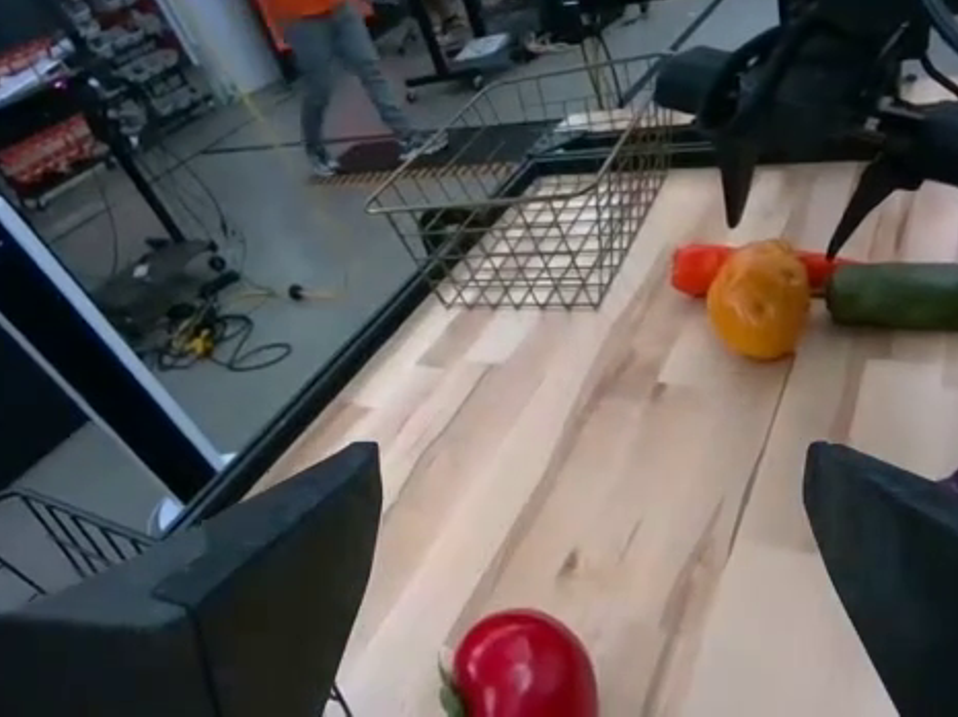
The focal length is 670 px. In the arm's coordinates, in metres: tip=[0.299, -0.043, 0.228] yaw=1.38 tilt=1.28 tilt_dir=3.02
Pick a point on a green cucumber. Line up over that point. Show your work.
Green cucumber: at (934, 296)
Going straight down, the gripper lands: below the image
Offset right in the image ≈ 0.205 m
Offset up in the image ≈ 0.286 m
Image right, in the arm's axes = (cos(yaw), sin(yaw)) = (cos(1.38), sin(1.38)) = (0.190, 0.982)
Image up, in the arm's axes = (-sin(yaw), cos(yaw)) = (-0.982, 0.190)
Move = offset right × image right + offset up × image up = 0.205 × (0.190, 0.982) + 0.286 × (-0.982, 0.190) = (-0.242, 0.256) m
Goal = tip + move = (0.299, -0.043) + (-0.242, 0.256) = (0.057, 0.213) m
Length of the move = √((-0.242)² + 0.256²) = 0.352 m
Lined up before the move (within 0.02 m)? 0.352 ≥ 0.02, so no
